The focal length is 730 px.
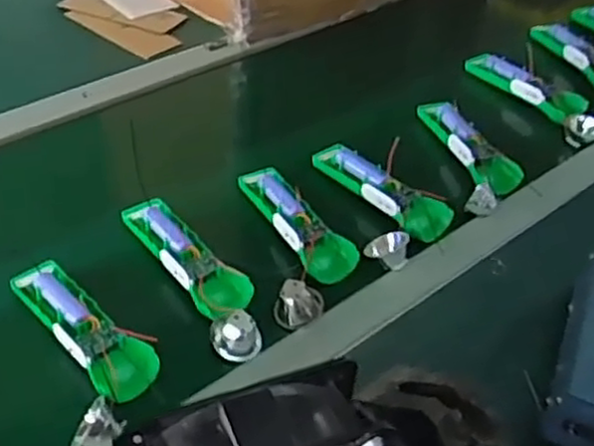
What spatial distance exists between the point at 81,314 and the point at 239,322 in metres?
0.126

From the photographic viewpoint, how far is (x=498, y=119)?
0.845 metres

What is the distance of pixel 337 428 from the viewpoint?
1.401ft

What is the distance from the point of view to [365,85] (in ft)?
3.086

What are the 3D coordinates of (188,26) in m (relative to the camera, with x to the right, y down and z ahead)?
(-0.136, -0.246, 0.915)

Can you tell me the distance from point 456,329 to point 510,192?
0.137 m

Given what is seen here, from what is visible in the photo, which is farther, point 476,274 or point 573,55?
point 573,55

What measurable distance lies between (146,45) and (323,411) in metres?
0.607

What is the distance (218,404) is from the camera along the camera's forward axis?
0.400 metres

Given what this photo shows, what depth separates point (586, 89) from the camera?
30.51 inches

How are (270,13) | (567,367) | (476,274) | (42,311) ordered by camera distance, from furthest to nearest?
(270,13) > (476,274) > (42,311) > (567,367)

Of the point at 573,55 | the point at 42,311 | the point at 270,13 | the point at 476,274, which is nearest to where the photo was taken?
the point at 42,311

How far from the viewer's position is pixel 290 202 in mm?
683

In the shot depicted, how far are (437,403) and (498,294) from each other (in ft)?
0.565

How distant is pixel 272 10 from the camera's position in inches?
33.86

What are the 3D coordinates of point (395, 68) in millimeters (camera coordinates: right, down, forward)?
(125, -196, 933)

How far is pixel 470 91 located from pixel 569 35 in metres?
0.125

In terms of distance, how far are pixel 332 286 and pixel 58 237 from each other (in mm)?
320

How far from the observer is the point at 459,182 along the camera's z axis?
2.461ft

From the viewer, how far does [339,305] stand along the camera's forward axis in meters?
0.666

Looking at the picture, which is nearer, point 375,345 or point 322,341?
point 322,341

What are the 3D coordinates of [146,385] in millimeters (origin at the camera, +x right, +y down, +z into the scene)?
(-114, 123, 552)

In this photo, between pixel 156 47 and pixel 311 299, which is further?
pixel 156 47
